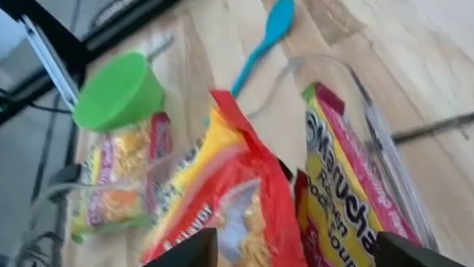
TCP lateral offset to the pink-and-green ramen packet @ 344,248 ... right by 1 in
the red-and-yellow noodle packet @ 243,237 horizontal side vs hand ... left
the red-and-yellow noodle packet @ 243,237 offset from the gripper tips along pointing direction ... 1 in
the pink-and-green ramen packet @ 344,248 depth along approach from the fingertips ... 2 in
